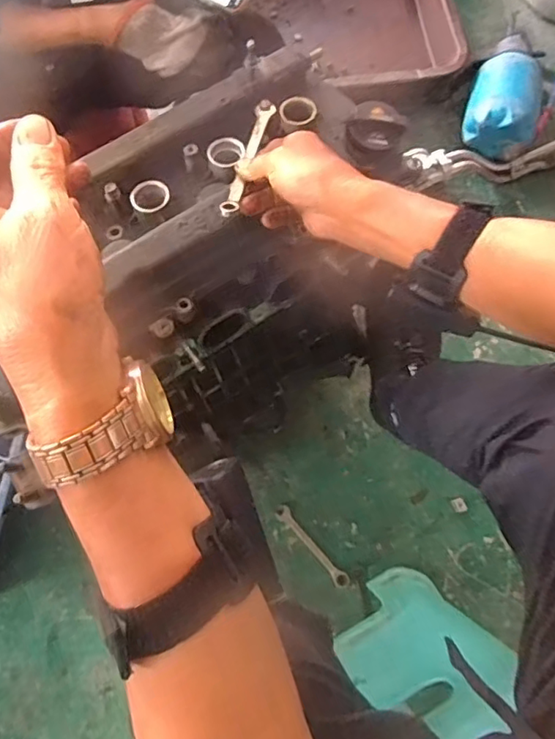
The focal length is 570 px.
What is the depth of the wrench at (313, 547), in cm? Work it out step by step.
Edges: (280, 507), (347, 587)
Physical size across the view ≈ 18.5 cm
Apparent size = √((347 - 280)² + (587 - 507)²) = 104 px
Distance from the camera = focal length × physical size / apparent size = 570 × 18.5 / 104 = 101.4 cm
